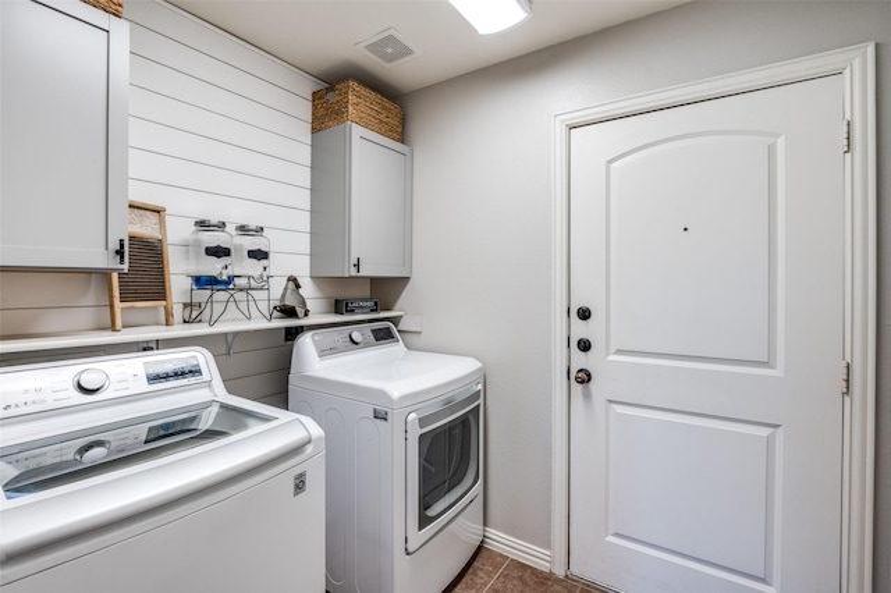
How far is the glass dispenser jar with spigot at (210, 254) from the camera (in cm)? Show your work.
Edges: (211, 219), (209, 288)
Real span ≈ 29.4 cm
Span in pixels = √((211 − 209)² + (288 − 219)²) = 69 px
Focal length ≈ 430 px
Distance = focal length × real span ÷ span in pixels = 430 × 29.4 ÷ 69 = 183.2 cm
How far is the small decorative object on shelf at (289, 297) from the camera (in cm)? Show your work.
Edges: (291, 275), (291, 317)
Real span ≈ 19.2 cm
Span in pixels = 317 − 275 = 42 px
Distance = focal length × real span ÷ span in pixels = 430 × 19.2 ÷ 42 = 196.6 cm
